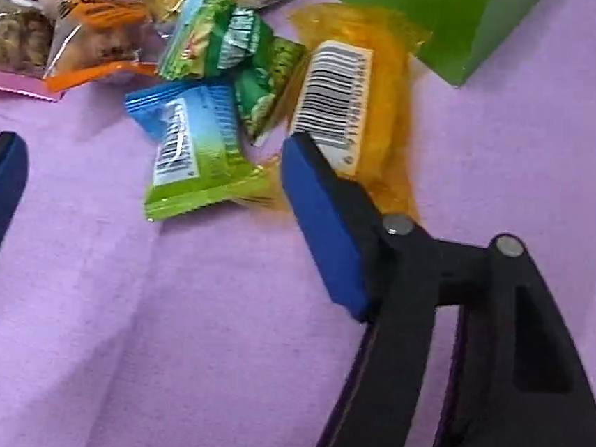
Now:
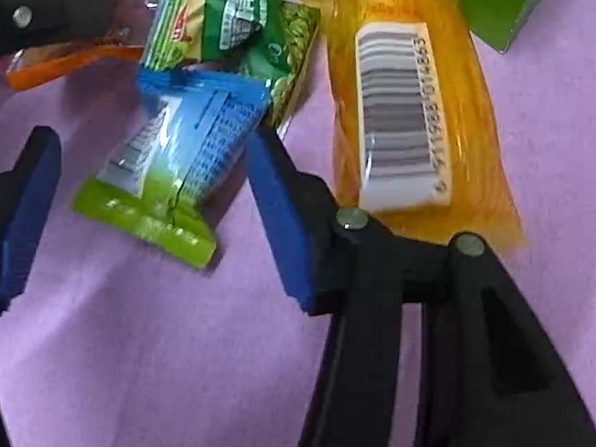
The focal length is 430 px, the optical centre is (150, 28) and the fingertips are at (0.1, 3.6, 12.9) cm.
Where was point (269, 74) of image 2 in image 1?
[255, 92]
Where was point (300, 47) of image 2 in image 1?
[283, 74]
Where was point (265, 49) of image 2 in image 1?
[254, 72]
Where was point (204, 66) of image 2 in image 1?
[204, 80]
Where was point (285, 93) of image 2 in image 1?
[267, 109]
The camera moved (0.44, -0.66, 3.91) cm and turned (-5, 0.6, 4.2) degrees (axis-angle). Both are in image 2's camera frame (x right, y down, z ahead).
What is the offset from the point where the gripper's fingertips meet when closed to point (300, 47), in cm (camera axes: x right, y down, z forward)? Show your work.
In image 1: (283, 74)
Lens distortion: small
With the camera's turn undone = (283, 74) rotated by (5, -0.6, -4.2) degrees = (279, 27)
Parallax in x = 279 − 300 = -21 px
Pixels from centre = 279 − 150 = 129 px
Depth = (focal length × move right − pixels from centre × move ahead) / parallax = (430 × 0.44 − 129 × 3.91) / (-21) = (189.2 − 504.39) / (-21) = -315.19 / (-21) = 15.0 cm
Right of the camera ≈ 5.5 cm
Down from the camera ≈ 0.7 cm
From the fingertips = (right, down, depth) − fingertips = (5.5, 0.7, 15.0) − (0.1, 3.6, 12.9) = (5.4, -2.9, 2.1) cm
Between the fingers? no
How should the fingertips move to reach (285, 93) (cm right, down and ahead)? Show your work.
In image 1: (267, 109)
Lens distortion: small
With the camera's turn undone = (267, 109) rotated by (5, -0.6, -4.2) degrees = (265, 62)
Parallax in y = 62 − 93 = -31 px
Pixels from centre = 62 − 28 = 34 px
Depth = (focal length × move down − pixels from centre × move ahead) / parallax = (430 × (-0.66) − 34 × 3.91) / (-31) = (-283.8 − 132.94) / (-31) = -416.74 / (-31) = 13.4 cm
Right of the camera ≈ 4.4 cm
Down from the camera ≈ 2.1 cm
From the fingertips = (right, down, depth) − fingertips = (4.4, 2.1, 13.4) − (0.1, 3.6, 12.9) = (4.3, -1.5, 0.5) cm
Between the fingers? maybe
